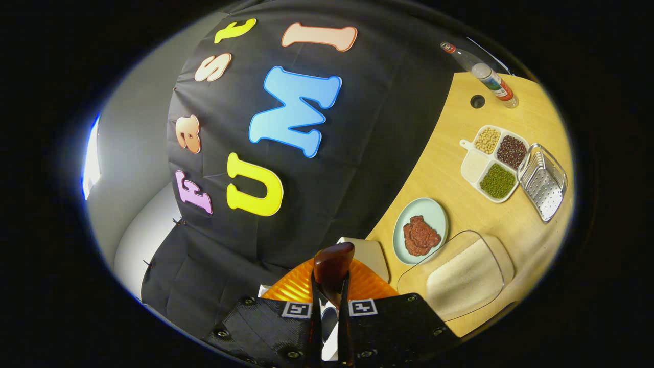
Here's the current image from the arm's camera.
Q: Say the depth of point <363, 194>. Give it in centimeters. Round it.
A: 68
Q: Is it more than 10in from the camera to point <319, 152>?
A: Yes
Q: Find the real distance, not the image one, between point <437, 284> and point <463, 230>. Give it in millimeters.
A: 159
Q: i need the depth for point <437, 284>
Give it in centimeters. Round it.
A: 26
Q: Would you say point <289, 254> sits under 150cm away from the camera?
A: Yes
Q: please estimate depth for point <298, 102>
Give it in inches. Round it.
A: 21
